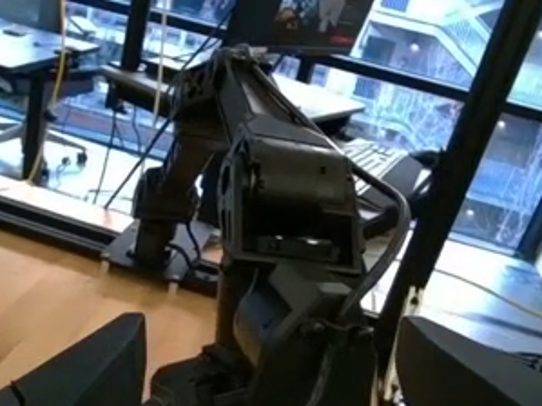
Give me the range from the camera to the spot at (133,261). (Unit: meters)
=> ~0.85 meters
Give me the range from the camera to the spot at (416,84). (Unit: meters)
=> ~3.51 meters
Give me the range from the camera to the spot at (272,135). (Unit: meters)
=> ~0.36 meters
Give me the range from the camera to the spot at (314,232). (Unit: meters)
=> ~0.35 meters
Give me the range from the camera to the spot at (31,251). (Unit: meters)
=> ~0.83 meters
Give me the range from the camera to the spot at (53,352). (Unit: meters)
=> ~0.65 meters
